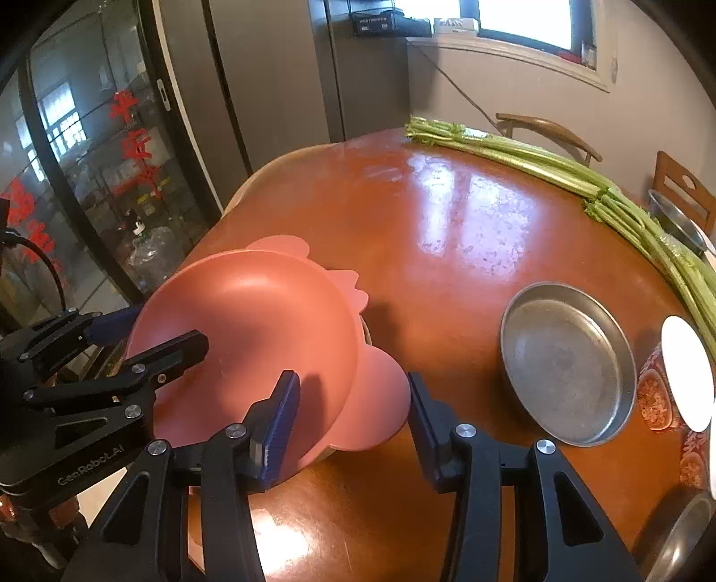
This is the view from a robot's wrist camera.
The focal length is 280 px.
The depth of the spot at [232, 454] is 0.064 m.
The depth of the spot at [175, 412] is 0.121 m.
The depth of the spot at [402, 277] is 0.236 m.
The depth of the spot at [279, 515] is 0.129 m.
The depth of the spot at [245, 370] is 0.155 m.
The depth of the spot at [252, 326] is 0.170 m.
